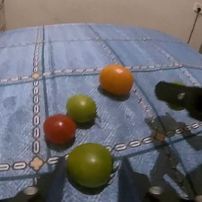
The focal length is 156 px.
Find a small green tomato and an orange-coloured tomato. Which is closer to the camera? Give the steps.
Small green tomato: pixel (81, 108), depth ≈ 14.6 cm
Orange-coloured tomato: pixel (116, 79), depth ≈ 17.3 cm
Depths: 14.6 < 17.3
Closer: small green tomato
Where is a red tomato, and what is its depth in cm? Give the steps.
Position in the image: (59, 128)
Endpoints: (44, 132), (76, 126)
Apparent size = √((76 − 44)² + (132 − 126)²) = 33 px
Actual size ≈ 2.9 cm
Distance from the camera = focal length × actual size / apparent size = 156 × 2.9 / 33 = 13.7 cm
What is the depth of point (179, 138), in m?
0.16
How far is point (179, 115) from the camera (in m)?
0.18
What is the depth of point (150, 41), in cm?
33.3
